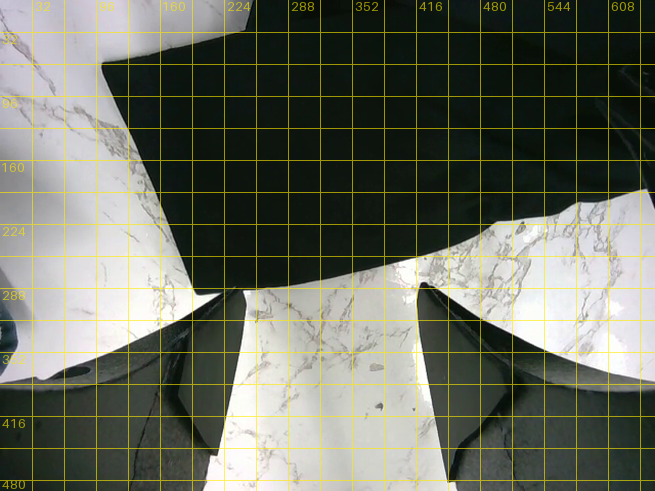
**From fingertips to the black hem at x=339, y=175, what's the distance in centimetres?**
The black hem at x=339, y=175 lies roughly 7.9 cm from the fingertips.

